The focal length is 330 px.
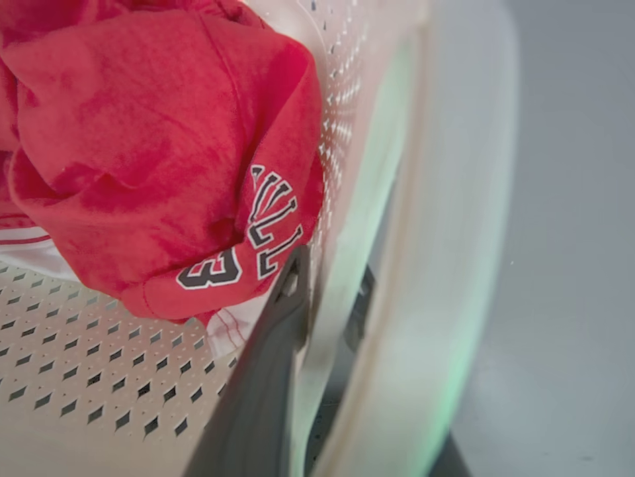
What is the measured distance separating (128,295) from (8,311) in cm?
10.0

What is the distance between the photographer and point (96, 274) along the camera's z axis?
174 mm

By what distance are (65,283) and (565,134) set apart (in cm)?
37.7

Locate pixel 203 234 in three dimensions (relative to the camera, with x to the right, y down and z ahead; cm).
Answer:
(-5.6, -0.2, 16.1)

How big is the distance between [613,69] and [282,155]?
256mm

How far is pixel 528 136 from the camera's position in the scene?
0.243 m

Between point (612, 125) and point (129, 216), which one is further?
point (612, 125)

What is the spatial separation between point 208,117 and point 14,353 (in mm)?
180

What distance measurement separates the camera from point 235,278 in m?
0.148

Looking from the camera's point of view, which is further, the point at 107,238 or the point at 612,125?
the point at 612,125

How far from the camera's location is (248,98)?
6.18 inches

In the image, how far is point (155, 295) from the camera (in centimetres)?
16.2

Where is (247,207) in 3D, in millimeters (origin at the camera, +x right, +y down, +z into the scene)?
(-33, -15, 153)

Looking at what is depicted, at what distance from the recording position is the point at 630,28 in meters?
0.210

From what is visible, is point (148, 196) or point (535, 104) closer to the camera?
point (148, 196)

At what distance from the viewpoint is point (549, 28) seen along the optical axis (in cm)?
21.7

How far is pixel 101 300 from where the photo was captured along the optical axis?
211 mm

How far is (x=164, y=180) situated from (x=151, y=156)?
12mm

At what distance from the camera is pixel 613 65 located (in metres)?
0.221

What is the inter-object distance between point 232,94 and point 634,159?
0.976 feet

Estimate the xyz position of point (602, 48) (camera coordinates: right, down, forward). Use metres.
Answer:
(0.202, -0.134, 0.218)
